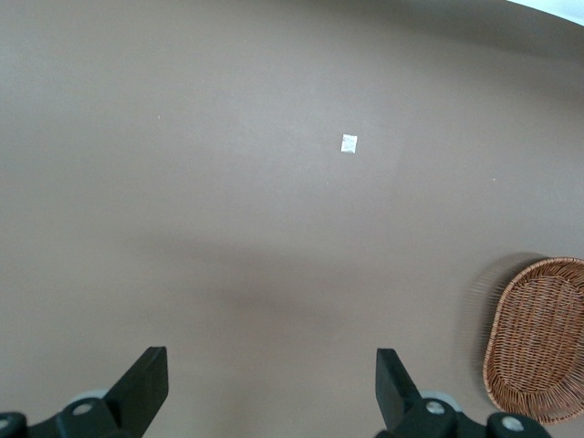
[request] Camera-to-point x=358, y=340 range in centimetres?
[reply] 63.4 cm
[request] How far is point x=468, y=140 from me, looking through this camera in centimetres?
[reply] 59.1 cm
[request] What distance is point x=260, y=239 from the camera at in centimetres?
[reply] 60.3 cm
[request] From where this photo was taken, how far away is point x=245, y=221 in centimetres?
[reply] 59.8 cm
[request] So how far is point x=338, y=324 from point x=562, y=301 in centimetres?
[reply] 40.9 cm
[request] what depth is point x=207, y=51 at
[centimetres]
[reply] 55.7 cm
